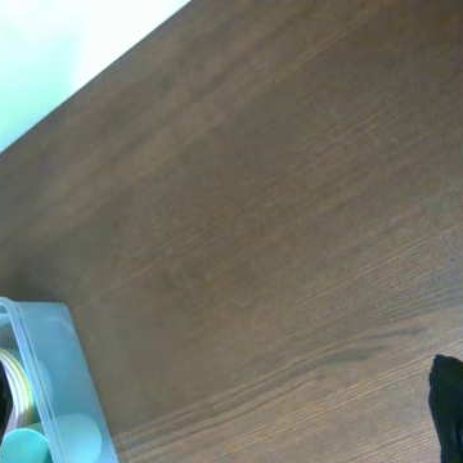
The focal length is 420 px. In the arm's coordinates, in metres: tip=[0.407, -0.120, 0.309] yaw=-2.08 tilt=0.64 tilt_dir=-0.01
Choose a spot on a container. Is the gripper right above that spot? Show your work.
Container: pixel (26, 327)
Where the gripper would land: (323, 308)
Error right in the picture ≈ -0.266 m
Error up in the picture ≈ -0.022 m
Picture right, in the arm's axes = (cos(yaw), sin(yaw)) = (cos(-2.08), sin(-2.08)) = (-0.487, -0.873)
Picture up, in the arm's axes = (-sin(yaw), cos(yaw)) = (0.873, -0.487)
Move = error right · picture right + error up · picture up = -0.266 · (-0.487, -0.873) + (-0.022) · (0.873, -0.487) = (0.110, 0.243) m
Target = tip + move = (0.407, -0.120) + (0.110, 0.243) = (0.517, 0.123) m
Distance to move = √(0.110² + 0.243²) = 0.267 m
Lined up (within 0.02 m)? 0.267 ≥ 0.02, so no
